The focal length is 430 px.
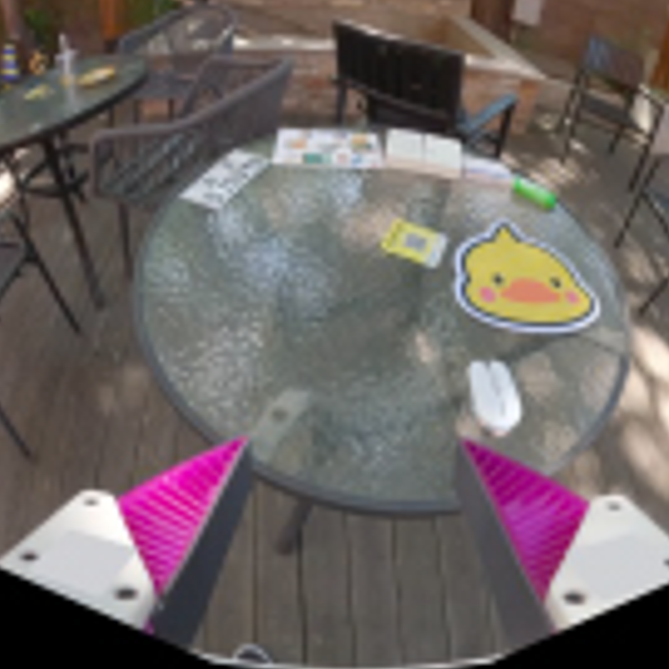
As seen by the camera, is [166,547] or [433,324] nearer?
[166,547]

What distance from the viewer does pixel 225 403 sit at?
0.466m

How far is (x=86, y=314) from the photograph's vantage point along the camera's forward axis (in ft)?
4.701

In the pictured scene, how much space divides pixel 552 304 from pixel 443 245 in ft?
0.638

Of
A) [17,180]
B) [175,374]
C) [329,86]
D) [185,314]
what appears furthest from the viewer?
[329,86]

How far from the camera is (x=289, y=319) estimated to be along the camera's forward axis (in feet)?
1.787

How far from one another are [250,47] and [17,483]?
2.462 metres

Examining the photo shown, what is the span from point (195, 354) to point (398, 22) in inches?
166.99

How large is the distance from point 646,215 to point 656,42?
11.622ft

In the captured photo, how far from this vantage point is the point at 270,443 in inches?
17.41

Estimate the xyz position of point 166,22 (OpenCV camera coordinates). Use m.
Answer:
(-0.937, -1.629, 1.736)

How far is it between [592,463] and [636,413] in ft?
1.039

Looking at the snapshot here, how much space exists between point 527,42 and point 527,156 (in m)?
2.504

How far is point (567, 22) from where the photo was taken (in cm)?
328.4

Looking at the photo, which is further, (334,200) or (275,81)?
(275,81)

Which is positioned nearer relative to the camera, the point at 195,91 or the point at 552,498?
the point at 552,498

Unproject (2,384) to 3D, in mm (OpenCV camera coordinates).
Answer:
(-1186, 218, 1194)

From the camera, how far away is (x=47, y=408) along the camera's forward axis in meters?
1.177

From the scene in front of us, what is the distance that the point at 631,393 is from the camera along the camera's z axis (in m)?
1.336

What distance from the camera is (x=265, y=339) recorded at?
524 mm

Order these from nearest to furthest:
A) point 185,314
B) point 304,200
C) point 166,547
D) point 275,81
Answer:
point 166,547 < point 185,314 < point 304,200 < point 275,81

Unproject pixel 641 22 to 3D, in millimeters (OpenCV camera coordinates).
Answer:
(3615, -3537, 3018)

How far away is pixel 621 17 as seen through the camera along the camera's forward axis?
304.8cm
